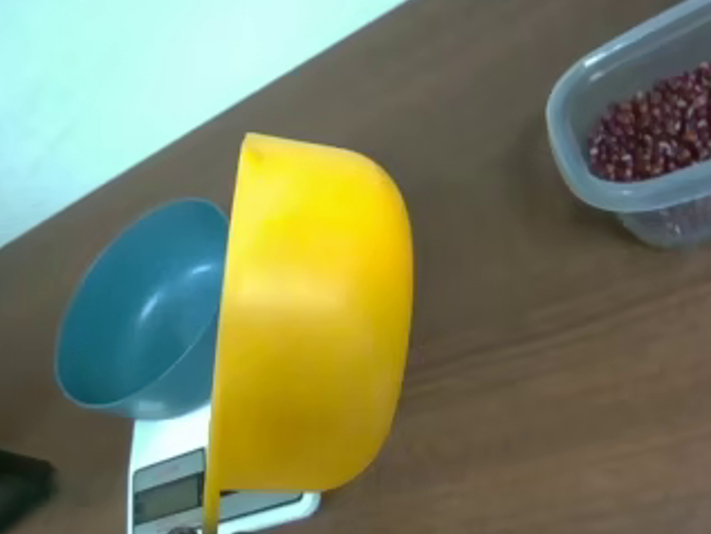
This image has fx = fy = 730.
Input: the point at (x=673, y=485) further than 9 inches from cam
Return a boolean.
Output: True
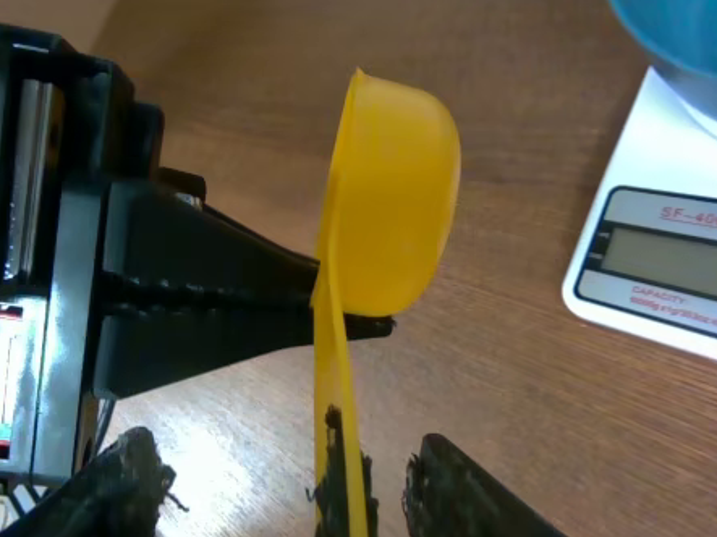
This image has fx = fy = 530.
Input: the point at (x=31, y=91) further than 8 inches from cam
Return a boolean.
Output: False
